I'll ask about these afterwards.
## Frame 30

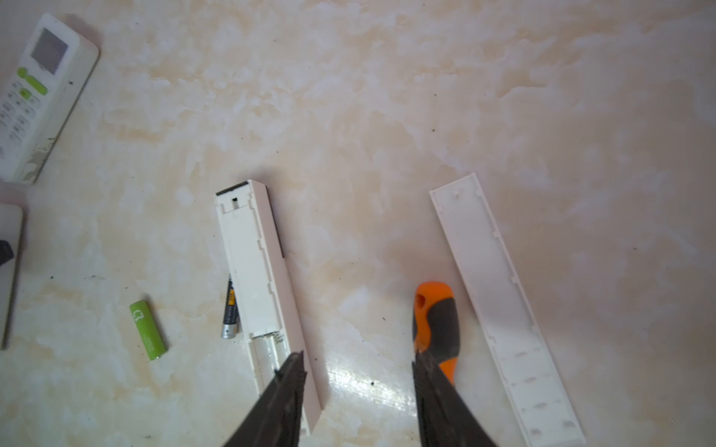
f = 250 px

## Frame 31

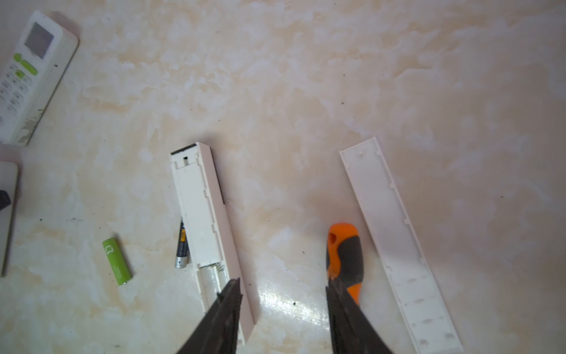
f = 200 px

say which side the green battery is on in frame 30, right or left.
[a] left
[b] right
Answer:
[a]
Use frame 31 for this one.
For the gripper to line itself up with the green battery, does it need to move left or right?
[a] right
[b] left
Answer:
[b]
